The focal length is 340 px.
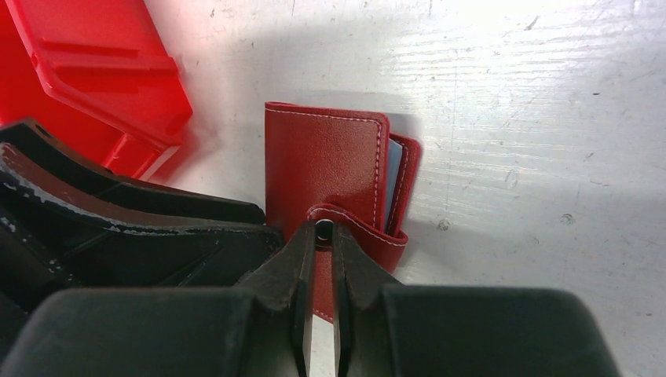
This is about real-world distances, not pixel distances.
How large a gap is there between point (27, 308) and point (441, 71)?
0.548ft

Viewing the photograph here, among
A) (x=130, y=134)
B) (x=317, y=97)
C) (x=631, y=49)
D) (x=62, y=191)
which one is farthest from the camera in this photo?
(x=130, y=134)

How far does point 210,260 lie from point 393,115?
105mm

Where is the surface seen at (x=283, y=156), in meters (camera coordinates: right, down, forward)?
(-0.022, -0.015, 0.162)

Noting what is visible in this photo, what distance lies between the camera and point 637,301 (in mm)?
107

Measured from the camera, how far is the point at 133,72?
202 millimetres

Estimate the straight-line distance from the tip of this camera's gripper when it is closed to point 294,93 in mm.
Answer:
72

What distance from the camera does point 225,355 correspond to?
1.25 inches

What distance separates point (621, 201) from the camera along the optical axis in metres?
0.104

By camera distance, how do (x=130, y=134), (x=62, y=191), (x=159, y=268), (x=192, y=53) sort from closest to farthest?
(x=62, y=191)
(x=159, y=268)
(x=130, y=134)
(x=192, y=53)

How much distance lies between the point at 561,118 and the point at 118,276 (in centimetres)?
17.0

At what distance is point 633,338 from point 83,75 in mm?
266

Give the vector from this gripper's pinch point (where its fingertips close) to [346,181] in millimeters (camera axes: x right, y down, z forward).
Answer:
(10, -21, -4)

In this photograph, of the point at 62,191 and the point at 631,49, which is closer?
the point at 631,49

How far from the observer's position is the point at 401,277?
0.525 feet

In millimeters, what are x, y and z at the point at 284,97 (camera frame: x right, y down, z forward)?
(-24, -47, 179)

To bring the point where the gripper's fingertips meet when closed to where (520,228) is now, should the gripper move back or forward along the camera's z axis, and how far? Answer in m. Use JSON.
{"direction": "back", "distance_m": 0.026}

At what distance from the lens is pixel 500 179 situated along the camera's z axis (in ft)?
0.405

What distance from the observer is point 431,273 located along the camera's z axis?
5.90 inches

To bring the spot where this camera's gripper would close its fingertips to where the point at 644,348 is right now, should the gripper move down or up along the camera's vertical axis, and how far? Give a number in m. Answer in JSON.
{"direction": "down", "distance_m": 0.033}

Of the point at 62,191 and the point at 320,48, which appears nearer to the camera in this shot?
the point at 62,191

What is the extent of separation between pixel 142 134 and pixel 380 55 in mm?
142

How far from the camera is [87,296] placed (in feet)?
0.107

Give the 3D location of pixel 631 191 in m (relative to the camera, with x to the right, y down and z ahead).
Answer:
(0.091, 0.001, 0.101)

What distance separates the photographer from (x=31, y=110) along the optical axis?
0.855 ft

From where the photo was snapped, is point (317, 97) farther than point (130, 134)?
No
